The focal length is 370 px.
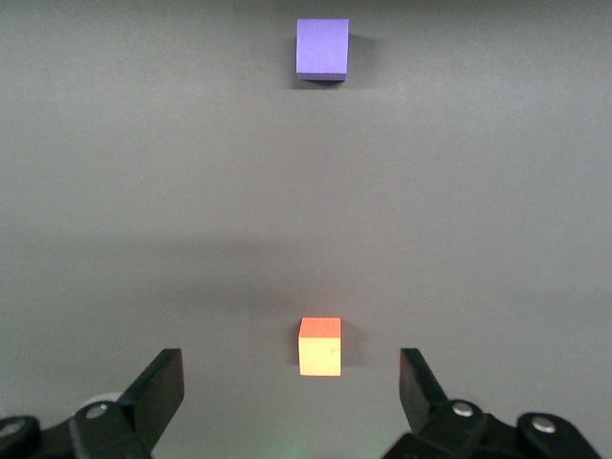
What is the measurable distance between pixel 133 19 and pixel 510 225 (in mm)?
603

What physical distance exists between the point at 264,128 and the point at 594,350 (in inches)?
23.89

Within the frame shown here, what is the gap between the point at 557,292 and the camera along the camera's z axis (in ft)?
1.81

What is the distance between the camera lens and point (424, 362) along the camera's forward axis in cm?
13.4

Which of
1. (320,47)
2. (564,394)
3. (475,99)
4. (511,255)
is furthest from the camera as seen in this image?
(564,394)

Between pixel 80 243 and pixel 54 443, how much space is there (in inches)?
22.39

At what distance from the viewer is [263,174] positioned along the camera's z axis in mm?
541

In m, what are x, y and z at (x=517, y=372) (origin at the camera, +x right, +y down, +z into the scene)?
(0.335, 0.227, 0.588)

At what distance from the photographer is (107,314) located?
0.61 meters

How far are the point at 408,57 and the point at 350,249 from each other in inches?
10.88

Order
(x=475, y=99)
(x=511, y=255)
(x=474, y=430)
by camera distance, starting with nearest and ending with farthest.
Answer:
1. (x=474, y=430)
2. (x=475, y=99)
3. (x=511, y=255)

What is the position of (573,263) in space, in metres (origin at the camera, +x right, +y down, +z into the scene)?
(0.390, 0.048, 0.540)

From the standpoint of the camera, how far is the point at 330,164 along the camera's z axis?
53.1cm

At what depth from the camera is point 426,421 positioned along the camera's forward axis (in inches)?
4.55

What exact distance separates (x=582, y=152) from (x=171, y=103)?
0.58m

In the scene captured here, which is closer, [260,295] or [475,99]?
[475,99]

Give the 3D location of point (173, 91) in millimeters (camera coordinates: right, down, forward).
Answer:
(-191, -198, 522)

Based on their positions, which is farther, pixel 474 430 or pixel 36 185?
pixel 36 185

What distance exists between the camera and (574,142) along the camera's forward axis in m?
0.50

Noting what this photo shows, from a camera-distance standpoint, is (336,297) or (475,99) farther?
(336,297)

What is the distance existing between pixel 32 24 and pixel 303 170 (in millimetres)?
429

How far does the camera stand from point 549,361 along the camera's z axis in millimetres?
580

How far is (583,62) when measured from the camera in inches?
18.81
